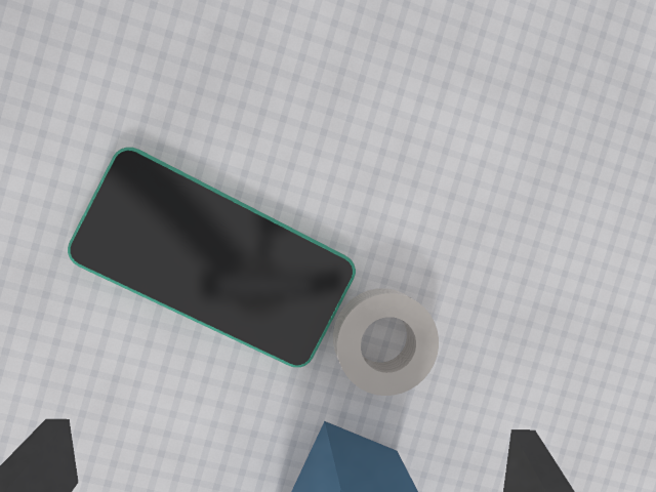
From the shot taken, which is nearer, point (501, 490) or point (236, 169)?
point (236, 169)

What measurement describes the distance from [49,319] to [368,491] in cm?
19.4

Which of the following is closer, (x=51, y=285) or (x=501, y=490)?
(x=51, y=285)

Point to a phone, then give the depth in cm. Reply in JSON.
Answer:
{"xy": [210, 257], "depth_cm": 26.2}

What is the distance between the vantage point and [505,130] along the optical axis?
0.28m

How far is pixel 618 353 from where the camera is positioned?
11.93 inches

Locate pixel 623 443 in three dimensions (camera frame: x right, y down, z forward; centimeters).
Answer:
(19.3, 12.9, 30.8)

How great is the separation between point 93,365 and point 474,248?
0.761ft

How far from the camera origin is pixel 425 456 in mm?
293

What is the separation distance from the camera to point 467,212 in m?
0.29

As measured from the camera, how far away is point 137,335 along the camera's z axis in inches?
10.58

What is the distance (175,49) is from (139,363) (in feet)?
0.58

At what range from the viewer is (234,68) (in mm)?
265

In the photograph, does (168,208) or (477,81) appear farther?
(477,81)

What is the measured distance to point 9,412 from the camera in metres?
0.26

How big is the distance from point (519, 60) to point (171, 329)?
259 mm

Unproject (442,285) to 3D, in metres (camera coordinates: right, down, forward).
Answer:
(0.069, 0.024, 0.287)

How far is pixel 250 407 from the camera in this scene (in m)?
0.28
